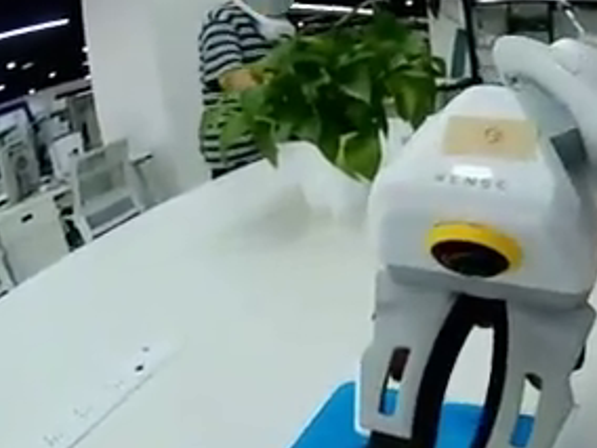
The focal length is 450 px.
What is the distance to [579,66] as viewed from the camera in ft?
0.33

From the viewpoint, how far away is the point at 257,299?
500mm

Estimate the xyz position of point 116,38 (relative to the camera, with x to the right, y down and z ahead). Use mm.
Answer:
(-1478, -1456, 3067)

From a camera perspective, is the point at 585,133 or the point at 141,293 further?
the point at 141,293

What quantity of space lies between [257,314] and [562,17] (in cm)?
633.9

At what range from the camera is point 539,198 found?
0.10 metres

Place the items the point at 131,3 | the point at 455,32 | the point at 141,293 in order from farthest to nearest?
the point at 131,3 > the point at 455,32 > the point at 141,293

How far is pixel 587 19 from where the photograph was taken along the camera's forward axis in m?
4.64

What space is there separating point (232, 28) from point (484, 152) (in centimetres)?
150.1

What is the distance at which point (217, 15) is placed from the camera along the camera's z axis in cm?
144.3

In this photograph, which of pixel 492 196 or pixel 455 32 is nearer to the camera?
pixel 492 196

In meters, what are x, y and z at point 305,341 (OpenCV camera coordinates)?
(0.005, 0.107, 0.398)

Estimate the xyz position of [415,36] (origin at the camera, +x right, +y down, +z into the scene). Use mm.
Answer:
(173, -314, 671)

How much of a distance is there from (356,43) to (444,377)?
0.63 meters

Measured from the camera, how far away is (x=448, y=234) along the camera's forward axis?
11.0 cm

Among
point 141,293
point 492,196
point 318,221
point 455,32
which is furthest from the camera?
point 455,32

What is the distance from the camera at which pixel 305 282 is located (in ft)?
1.69

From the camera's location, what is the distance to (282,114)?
2.178 feet

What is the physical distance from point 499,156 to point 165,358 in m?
0.40

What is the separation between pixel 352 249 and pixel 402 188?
47.1cm

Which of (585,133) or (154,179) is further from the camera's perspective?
(154,179)

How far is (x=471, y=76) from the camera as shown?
1.88m

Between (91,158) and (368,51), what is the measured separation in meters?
2.36
